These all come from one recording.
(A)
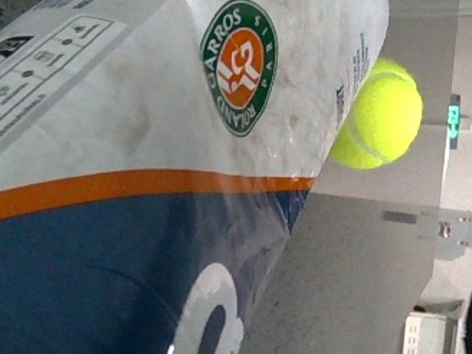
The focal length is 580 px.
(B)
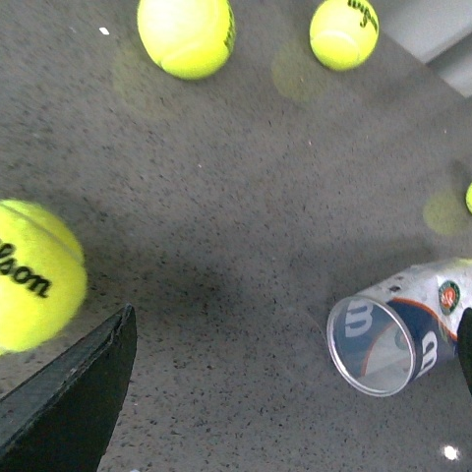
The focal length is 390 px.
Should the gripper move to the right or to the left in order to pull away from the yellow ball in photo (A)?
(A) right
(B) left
(B)
